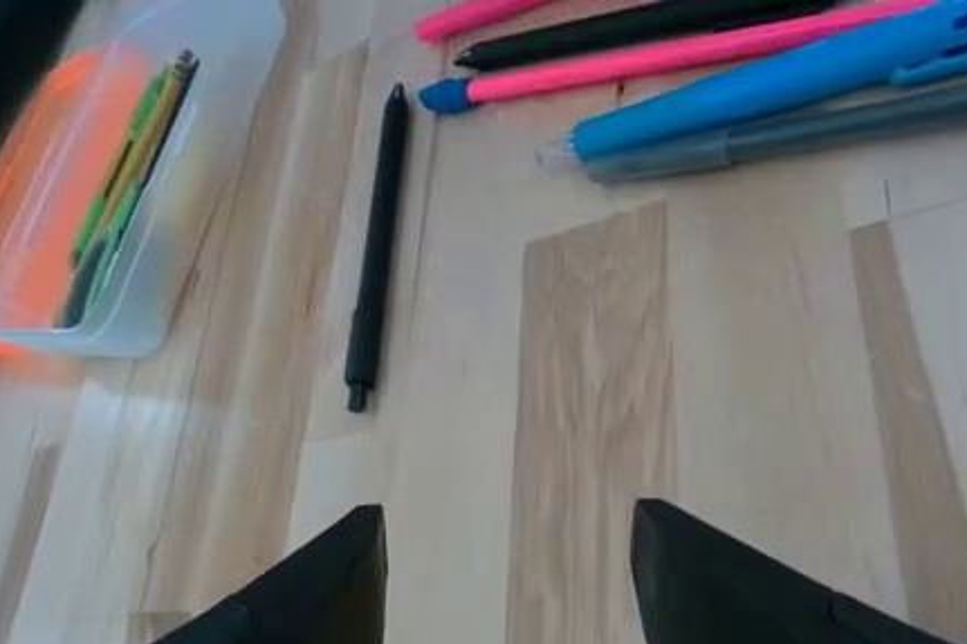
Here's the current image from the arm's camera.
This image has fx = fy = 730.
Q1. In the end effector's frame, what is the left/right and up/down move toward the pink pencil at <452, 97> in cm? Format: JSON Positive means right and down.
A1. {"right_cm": -1.0, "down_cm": -7.3}

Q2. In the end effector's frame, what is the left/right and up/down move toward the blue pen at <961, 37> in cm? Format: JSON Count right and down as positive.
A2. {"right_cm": 10.7, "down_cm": -8.0}

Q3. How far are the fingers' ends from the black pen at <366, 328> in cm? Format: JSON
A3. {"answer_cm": 15.7}

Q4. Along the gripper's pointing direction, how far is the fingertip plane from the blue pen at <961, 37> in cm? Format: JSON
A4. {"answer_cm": 8.8}

